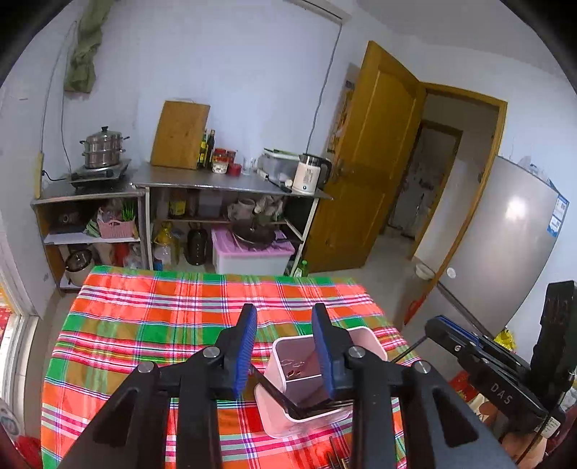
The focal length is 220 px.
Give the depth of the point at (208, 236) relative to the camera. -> 156.8 centimeters
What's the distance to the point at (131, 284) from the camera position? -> 40.8 centimeters
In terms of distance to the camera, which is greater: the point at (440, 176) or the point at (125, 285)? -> the point at (440, 176)
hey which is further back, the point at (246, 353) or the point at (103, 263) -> the point at (103, 263)
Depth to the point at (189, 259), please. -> 160.4 centimeters
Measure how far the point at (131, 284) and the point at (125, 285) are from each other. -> 1.4 centimeters
